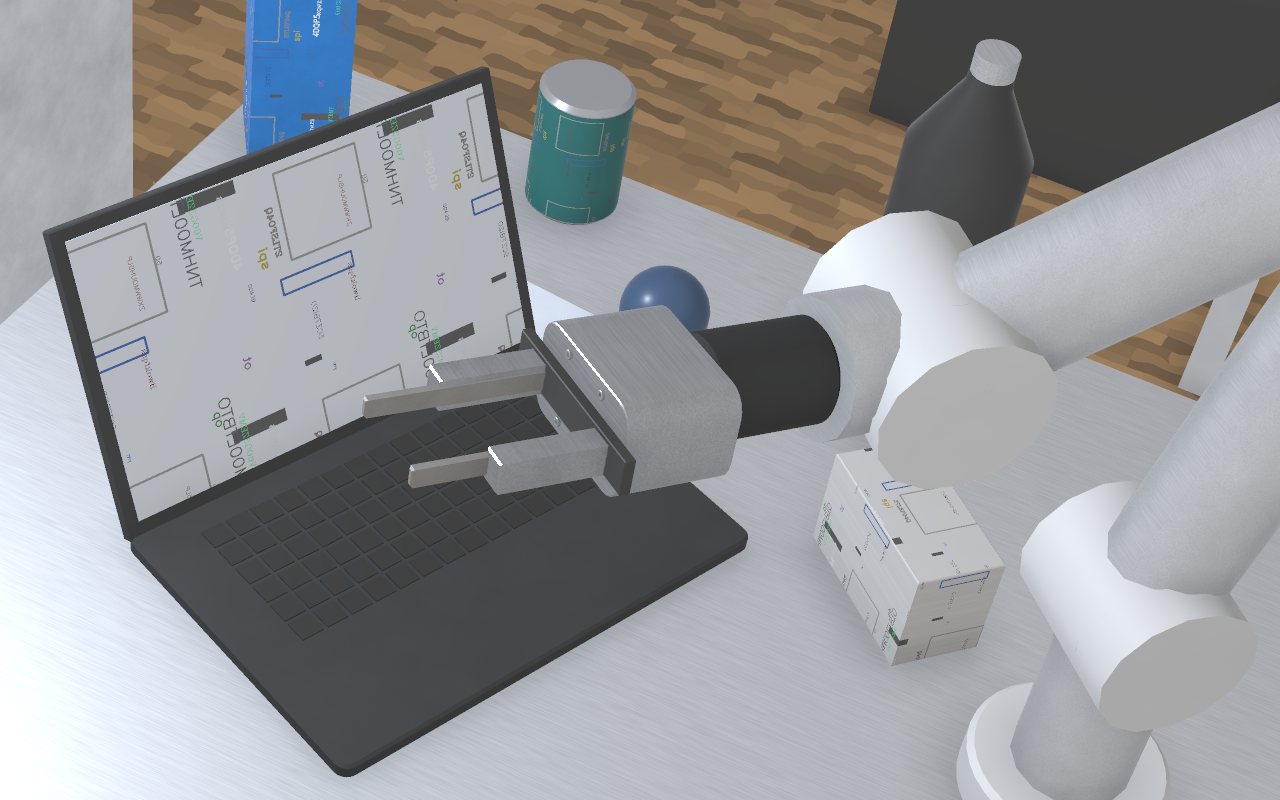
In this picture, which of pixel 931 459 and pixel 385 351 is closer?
pixel 931 459

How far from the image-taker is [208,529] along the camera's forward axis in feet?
4.840

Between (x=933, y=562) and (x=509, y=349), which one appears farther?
(x=509, y=349)

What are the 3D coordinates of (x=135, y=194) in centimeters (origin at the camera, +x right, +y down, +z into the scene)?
(-62.9, -25.6, 285.3)

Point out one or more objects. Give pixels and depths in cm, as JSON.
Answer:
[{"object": "laptop", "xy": [281, 455], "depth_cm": 152.4}, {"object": "can", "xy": [579, 141], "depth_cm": 172.7}]

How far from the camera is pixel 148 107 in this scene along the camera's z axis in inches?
117.61

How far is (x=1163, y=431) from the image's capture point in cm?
170.8

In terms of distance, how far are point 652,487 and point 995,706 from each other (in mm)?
446

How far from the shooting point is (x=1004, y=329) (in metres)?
1.124

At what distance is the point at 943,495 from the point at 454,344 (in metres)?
0.358

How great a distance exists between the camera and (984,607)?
4.882ft

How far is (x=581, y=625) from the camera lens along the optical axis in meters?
1.463

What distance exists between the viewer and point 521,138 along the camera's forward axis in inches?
73.22

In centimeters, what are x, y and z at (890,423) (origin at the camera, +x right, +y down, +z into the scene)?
(12.3, 1.2, 112.6)

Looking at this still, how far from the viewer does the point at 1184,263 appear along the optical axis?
3.652 ft

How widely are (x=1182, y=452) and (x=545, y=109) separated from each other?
658 mm

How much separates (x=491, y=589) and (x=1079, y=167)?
1.848 metres

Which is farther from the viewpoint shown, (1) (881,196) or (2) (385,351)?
(1) (881,196)
